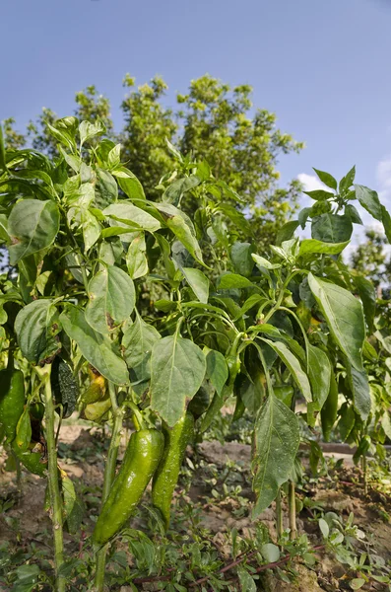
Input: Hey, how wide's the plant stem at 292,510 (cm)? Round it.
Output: 1
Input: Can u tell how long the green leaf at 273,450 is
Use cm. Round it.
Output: 11
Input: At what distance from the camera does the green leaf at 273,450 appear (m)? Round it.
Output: 0.75
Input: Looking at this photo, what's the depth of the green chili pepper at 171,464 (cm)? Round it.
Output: 80
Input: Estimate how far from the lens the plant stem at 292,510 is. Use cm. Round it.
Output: 107
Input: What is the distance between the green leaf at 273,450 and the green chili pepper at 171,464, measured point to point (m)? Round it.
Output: 0.11
